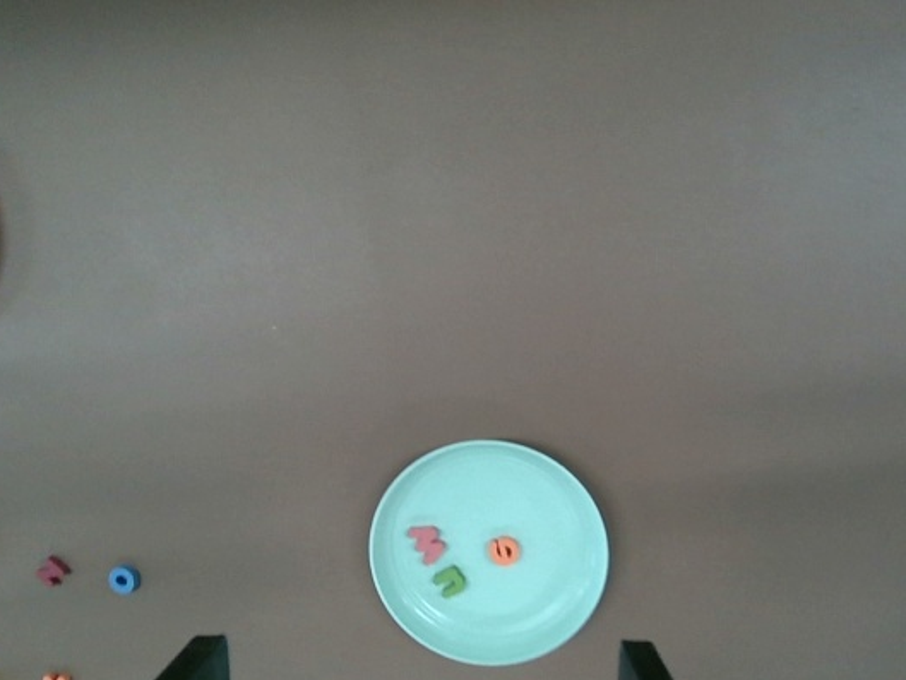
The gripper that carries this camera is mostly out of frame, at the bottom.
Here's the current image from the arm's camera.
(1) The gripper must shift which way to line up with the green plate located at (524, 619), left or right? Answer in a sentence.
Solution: Compared with the jaws, the green plate located at (524, 619) is off to the right.
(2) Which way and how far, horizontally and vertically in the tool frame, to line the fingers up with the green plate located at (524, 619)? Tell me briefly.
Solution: You'd move 59 mm right and 164 mm down.
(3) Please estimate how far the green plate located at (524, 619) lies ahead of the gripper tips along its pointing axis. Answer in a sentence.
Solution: Moving straight along its axis, the tool tip reaches the level of the green plate located at (524, 619) after 391 mm.
